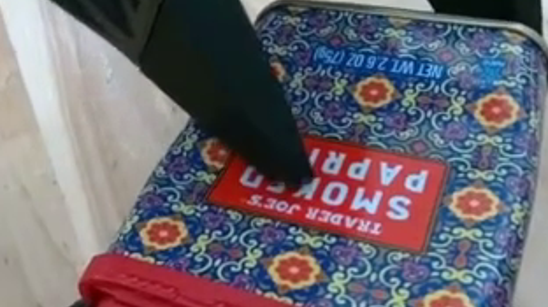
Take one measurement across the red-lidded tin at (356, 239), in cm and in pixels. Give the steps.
True size ≈ 6.4 cm
Edges: (138, 202), (517, 267)
Size in the image = √((517 − 138)² + (267 − 202)²) = 385 px
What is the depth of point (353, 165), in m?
0.10
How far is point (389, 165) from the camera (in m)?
0.10
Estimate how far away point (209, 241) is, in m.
0.10
